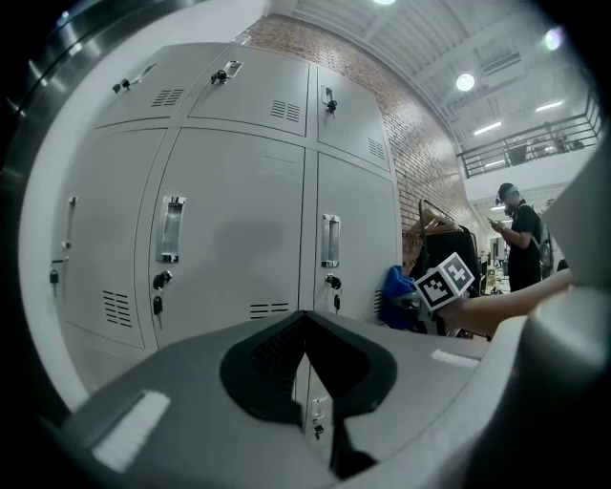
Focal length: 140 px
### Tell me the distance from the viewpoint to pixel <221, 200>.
21.4 cm

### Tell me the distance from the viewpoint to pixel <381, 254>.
34.7 cm

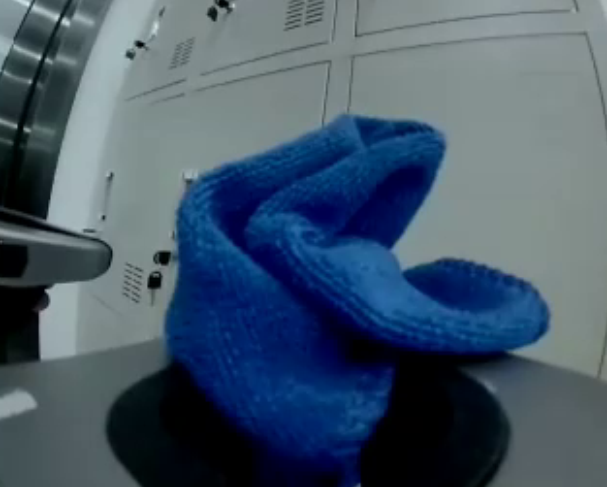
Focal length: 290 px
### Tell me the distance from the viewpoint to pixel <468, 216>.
24.1 cm

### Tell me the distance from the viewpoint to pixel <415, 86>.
26.2 cm

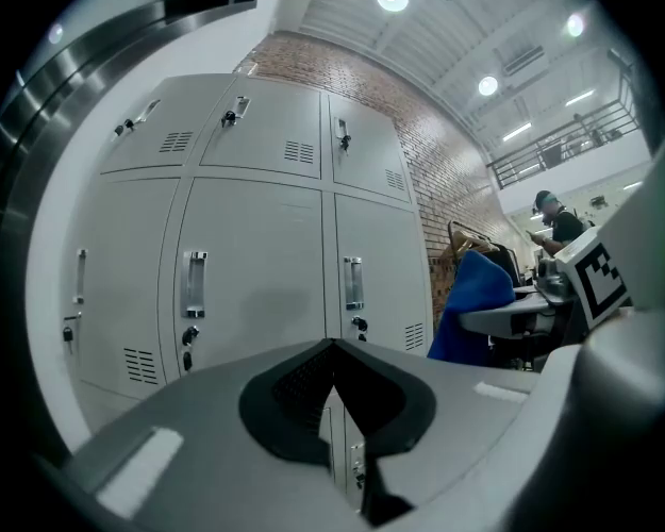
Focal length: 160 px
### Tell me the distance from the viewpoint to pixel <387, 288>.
35.6 cm

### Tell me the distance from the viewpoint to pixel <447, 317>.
15.8 cm

